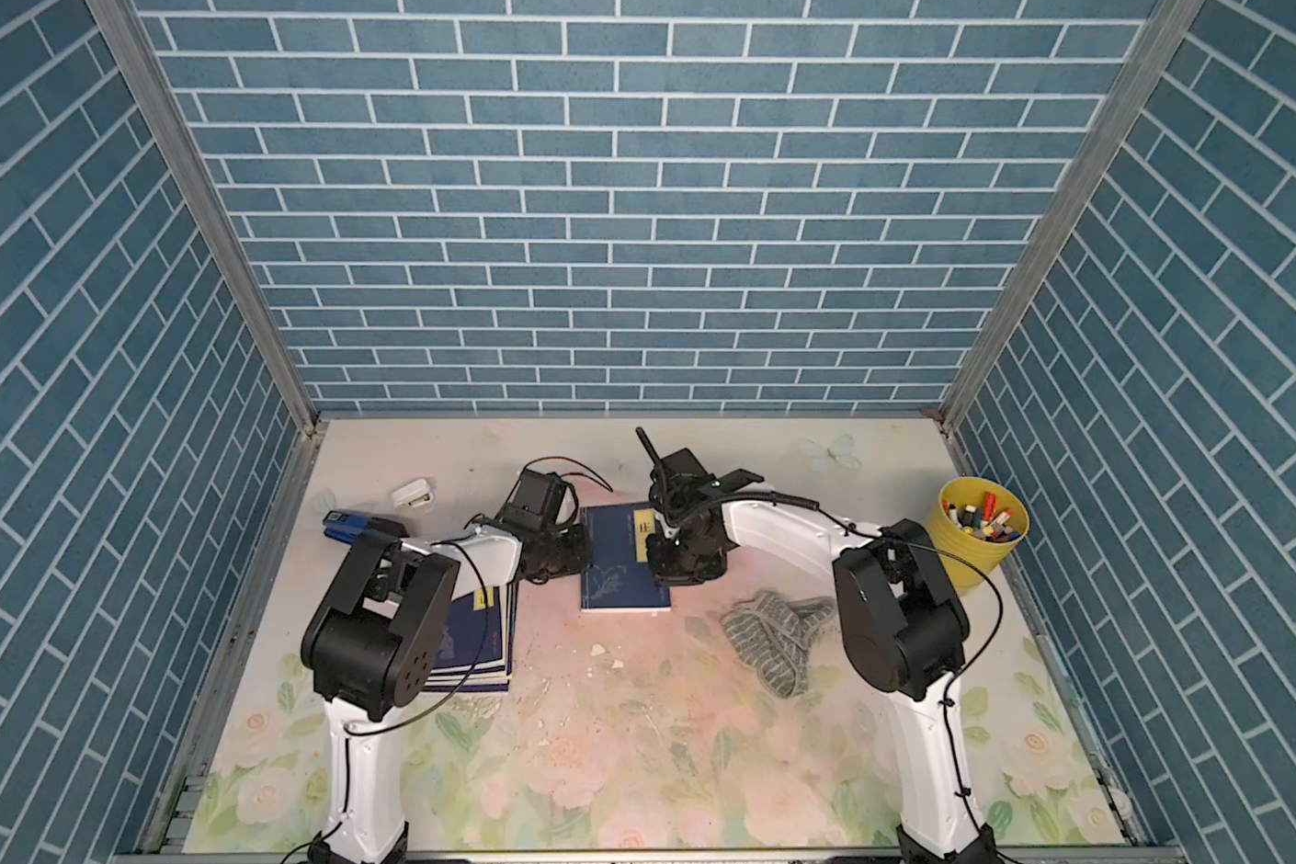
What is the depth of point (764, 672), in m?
0.92
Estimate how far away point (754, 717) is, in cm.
88.7
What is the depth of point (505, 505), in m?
0.85
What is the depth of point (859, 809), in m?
0.82
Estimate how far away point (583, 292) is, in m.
1.08
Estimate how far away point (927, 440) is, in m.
1.23
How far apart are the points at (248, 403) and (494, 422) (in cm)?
39.9
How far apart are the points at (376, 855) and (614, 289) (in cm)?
81.2
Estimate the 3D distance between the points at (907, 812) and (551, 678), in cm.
45.3
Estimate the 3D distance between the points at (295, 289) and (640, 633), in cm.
75.4
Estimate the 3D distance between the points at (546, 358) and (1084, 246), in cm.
81.3
